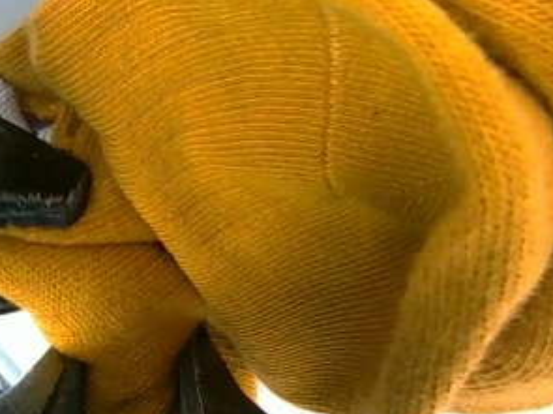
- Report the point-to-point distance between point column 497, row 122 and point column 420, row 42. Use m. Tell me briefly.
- 0.010 meters or so.
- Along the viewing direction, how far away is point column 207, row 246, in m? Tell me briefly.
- Depth: 0.110 meters.
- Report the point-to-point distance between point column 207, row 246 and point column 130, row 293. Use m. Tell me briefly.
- Approximately 0.015 meters.
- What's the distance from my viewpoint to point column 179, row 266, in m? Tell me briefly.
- 0.118 meters or so.
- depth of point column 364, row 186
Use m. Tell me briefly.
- Somewhere near 0.090 meters.
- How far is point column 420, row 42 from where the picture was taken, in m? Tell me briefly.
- 0.066 meters from the camera.
